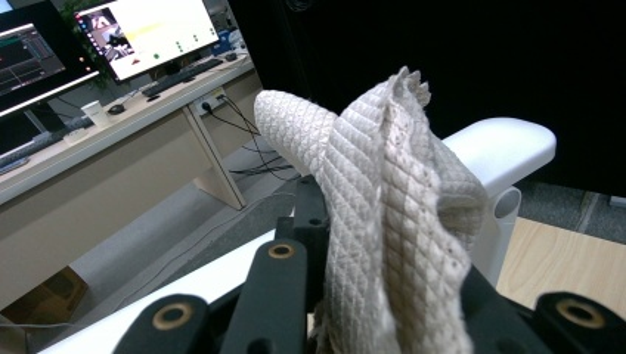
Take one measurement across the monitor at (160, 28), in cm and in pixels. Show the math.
Real size ≈ 60.1 cm
Opposite edges: (95, 48), (208, 14)
Size in pixels = √((208 − 95)² + (48 − 14)²) = 118 px
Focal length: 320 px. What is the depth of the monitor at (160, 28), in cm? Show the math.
Depth = focal length × real size / size in pixels = 320 × 60.1 / 118 = 163.0 cm
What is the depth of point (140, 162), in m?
1.466
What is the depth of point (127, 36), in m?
1.627
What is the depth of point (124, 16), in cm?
159.2
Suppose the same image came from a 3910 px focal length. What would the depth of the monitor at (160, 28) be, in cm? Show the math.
Depth = focal length × real size / size in pixels = 3910 × 60.1 / 118 = 1991.4 cm
